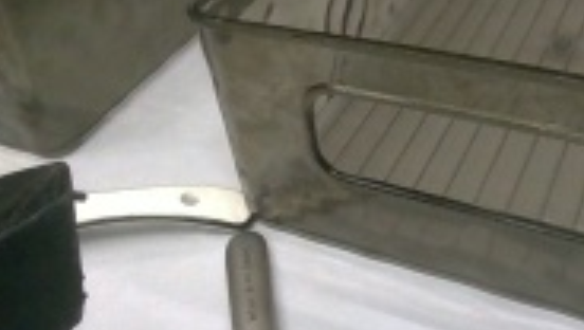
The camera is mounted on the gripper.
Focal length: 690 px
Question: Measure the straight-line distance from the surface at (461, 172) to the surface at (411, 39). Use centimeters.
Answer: About 8.9 cm.

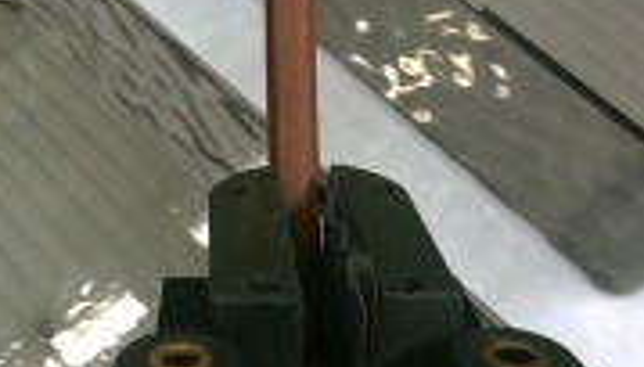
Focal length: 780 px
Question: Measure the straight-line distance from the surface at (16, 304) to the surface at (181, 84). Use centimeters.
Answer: About 9.6 cm.

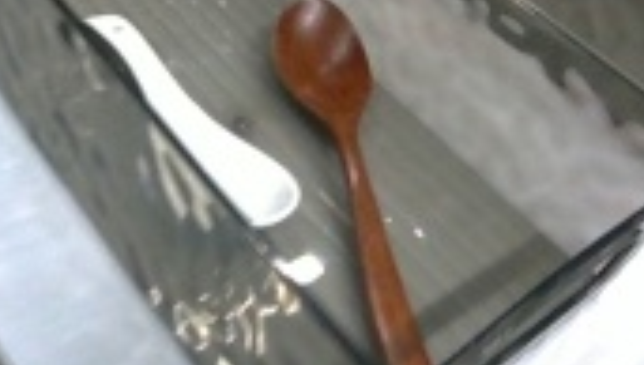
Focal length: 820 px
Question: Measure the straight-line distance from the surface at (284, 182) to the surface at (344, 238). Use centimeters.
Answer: About 3.0 cm.

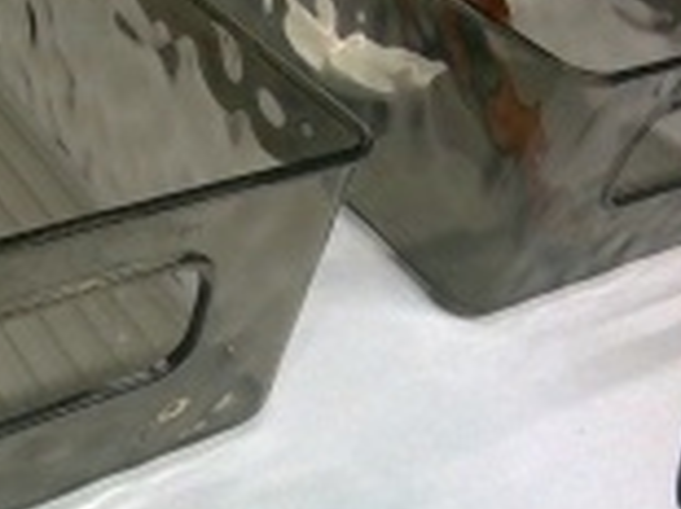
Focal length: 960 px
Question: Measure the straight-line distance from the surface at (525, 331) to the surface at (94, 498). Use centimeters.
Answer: About 13.4 cm.

